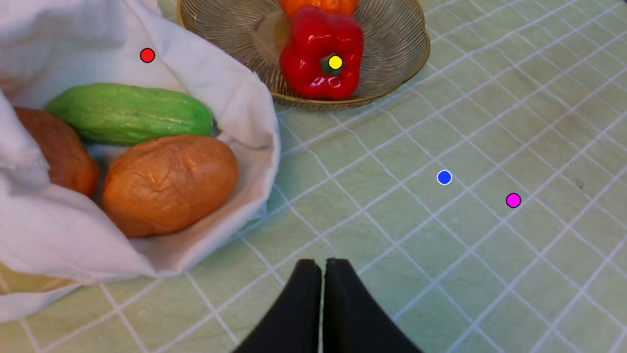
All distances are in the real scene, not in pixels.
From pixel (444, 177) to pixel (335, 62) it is 0.145 meters.
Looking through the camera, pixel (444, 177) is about 0.410 meters away.
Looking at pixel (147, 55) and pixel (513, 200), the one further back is pixel (513, 200).
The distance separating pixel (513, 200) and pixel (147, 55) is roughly 0.337 meters.
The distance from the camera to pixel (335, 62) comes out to 0.392 meters.
